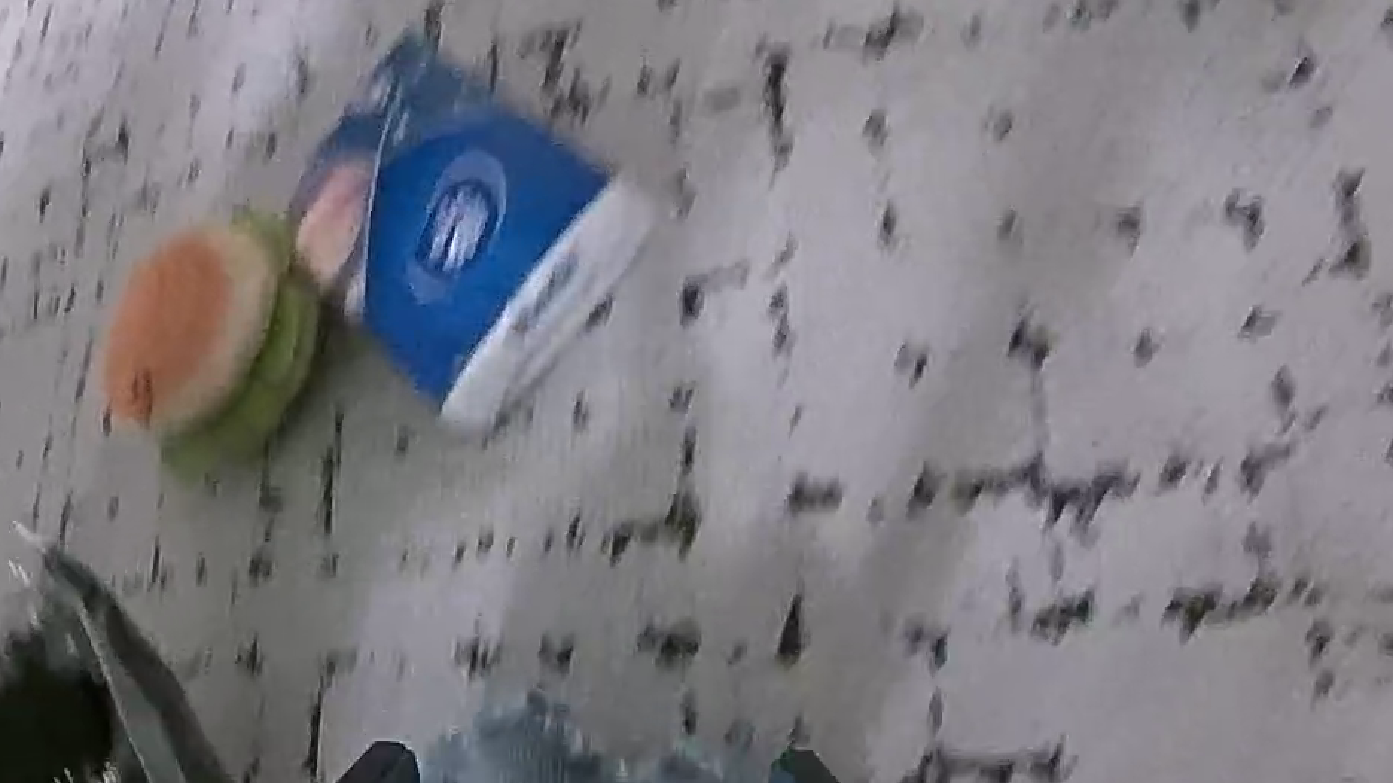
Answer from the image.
| the blue packet width | 1.9 in. |
| the blue packet or the patterned bedspread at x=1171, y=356 in front | The patterned bedspread. |
| d(the patterned bedspread at x=1171, y=356, the blue packet at x=445, y=216) | 5.0 in. |
